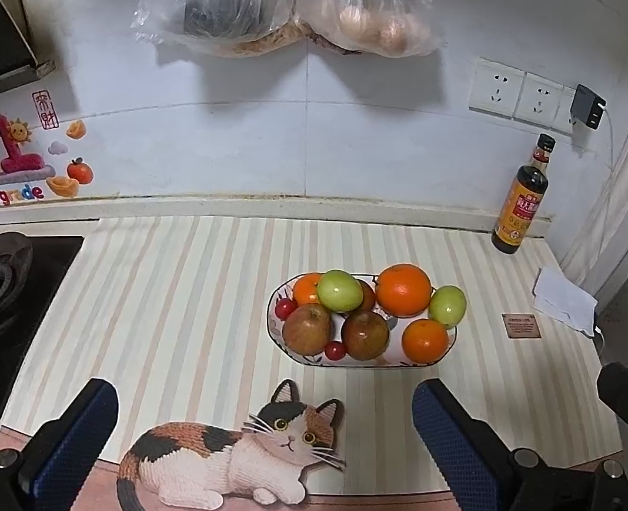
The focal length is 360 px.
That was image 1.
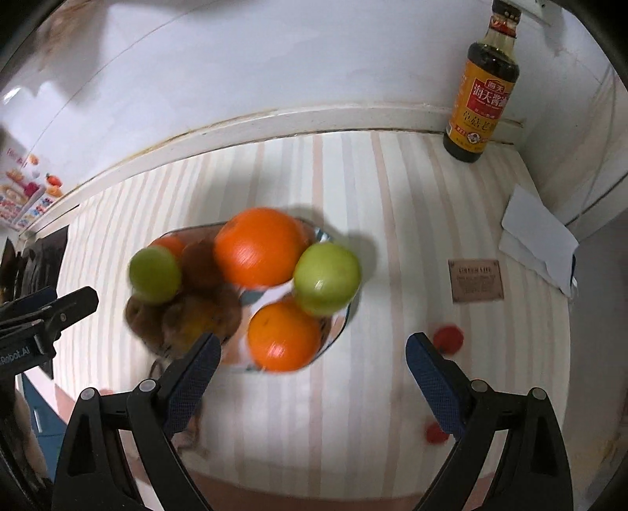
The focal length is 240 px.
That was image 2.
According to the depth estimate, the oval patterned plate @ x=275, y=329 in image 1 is forty-eight centimetres from the camera.
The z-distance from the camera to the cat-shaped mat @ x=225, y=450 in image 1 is thirty-eight centimetres.
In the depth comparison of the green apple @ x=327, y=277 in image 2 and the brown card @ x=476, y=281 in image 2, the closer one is the green apple.
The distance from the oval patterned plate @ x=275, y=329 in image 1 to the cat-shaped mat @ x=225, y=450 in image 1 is seventeen centimetres.
